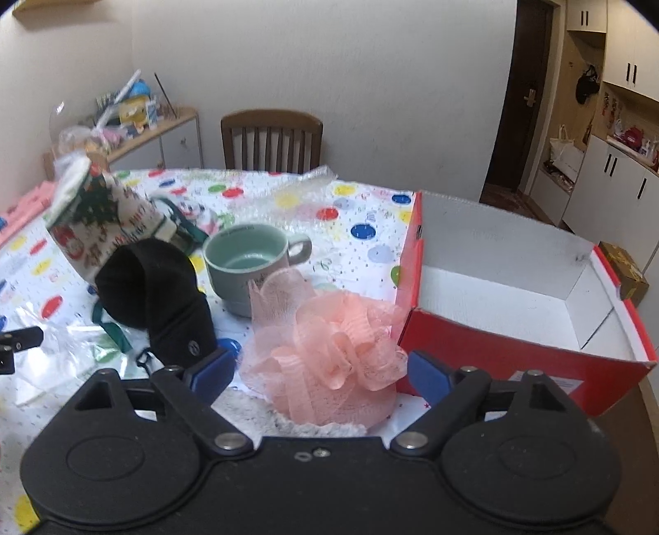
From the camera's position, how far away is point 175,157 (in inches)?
41.46

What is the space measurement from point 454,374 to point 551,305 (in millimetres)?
388

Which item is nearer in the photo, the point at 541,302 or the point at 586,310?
the point at 586,310

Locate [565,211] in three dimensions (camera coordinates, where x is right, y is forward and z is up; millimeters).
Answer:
(1949, 1958, 486)

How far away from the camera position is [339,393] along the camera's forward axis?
191mm

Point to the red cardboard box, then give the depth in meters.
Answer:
(511, 358), 0.190 meters

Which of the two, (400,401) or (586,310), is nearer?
(400,401)

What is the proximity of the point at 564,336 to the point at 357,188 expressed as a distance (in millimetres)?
446

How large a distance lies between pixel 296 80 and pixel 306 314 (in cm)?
115.3

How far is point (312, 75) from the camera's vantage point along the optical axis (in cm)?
103.5

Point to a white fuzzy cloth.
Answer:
[263,416]

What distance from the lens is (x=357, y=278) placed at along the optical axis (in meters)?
0.38

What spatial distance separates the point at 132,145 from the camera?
0.79 metres

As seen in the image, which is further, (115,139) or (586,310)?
(115,139)

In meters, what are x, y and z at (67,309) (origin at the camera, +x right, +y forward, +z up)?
(-0.353, 0.299, -0.052)

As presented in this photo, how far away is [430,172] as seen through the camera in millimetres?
1232

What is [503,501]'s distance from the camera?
0.03 metres

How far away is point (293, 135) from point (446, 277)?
0.98 m

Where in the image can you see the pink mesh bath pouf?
(329, 358)

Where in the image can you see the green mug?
[243,264]

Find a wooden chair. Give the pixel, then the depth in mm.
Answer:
[272,140], 1207 mm

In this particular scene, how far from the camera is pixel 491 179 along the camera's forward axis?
2.70 m
